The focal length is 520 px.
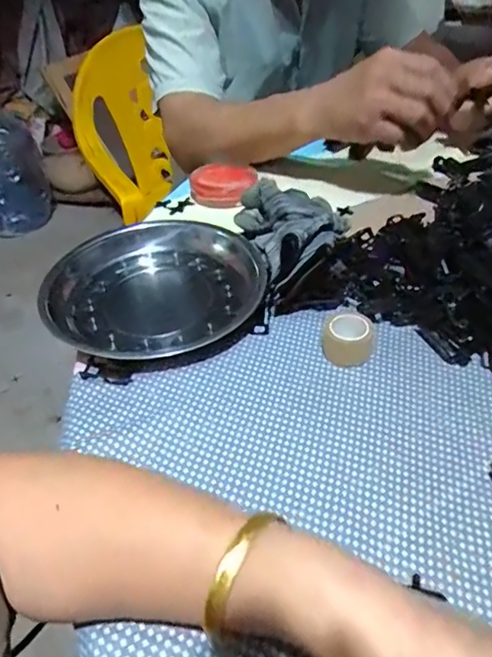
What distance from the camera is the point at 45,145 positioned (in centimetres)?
254.0

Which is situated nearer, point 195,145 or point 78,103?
point 195,145

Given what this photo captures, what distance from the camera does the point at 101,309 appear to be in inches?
17.97

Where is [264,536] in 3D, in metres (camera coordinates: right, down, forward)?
(0.008, 0.086, 0.215)

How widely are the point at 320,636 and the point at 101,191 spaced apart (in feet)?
7.785

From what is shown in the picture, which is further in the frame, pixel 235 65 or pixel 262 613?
pixel 235 65

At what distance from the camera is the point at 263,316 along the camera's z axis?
0.431 meters

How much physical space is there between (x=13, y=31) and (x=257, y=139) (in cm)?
212.5

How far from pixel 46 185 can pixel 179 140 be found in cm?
183.4

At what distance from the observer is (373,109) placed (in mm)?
495

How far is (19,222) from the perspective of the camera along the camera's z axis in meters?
2.331

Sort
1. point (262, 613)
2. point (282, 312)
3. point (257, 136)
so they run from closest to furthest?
point (262, 613), point (282, 312), point (257, 136)

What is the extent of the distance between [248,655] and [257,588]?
7.4 centimetres

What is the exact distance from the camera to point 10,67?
2.362 metres

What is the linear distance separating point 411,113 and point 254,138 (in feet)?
0.646

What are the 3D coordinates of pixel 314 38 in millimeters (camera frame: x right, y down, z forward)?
(115, -485, 868)

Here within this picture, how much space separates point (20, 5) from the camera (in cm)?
195.0

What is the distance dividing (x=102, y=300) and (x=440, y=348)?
0.289 meters

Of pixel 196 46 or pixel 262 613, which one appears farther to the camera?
pixel 196 46

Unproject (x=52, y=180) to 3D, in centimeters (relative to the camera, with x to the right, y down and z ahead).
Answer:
(-85.7, -65.5, 229.5)

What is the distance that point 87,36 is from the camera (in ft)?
6.997

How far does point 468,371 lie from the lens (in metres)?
0.392

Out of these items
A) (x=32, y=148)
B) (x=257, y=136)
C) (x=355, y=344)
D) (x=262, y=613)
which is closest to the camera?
(x=262, y=613)
